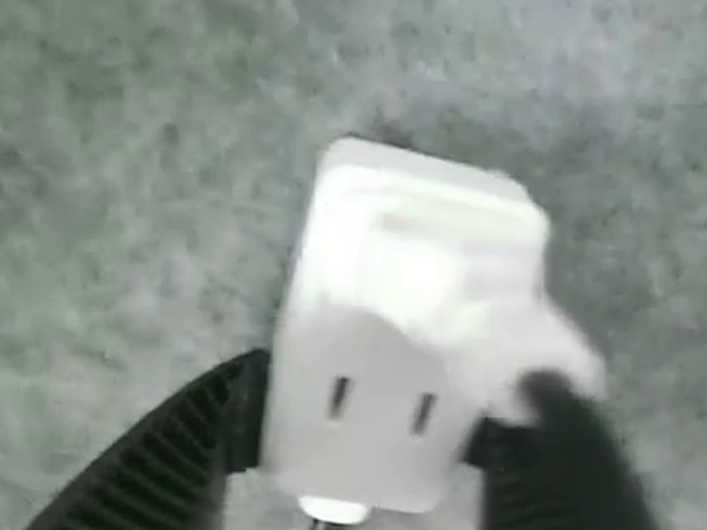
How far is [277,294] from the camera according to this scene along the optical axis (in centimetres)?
12.9

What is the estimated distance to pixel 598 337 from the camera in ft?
0.42

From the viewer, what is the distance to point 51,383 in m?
0.14

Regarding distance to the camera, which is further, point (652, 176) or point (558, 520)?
point (652, 176)

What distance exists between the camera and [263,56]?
11.8cm

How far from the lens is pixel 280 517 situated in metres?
0.14

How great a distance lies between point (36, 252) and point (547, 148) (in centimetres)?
8.7

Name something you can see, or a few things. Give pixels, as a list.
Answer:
- white outlet socket (377,408)

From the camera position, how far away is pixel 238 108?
12.1 cm

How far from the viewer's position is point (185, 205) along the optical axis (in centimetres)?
12.5

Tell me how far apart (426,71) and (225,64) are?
32 mm

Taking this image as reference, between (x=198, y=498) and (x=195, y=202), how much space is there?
1.96 inches

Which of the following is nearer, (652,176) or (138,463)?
(138,463)

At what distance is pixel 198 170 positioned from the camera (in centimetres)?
12.4

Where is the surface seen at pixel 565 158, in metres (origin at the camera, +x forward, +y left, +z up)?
(0.121, -0.034, 0.017)

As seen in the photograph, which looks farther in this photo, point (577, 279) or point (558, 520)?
point (577, 279)

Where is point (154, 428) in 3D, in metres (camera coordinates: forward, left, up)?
(0.103, 0.027, -0.022)

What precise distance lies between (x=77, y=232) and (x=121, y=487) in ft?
0.17
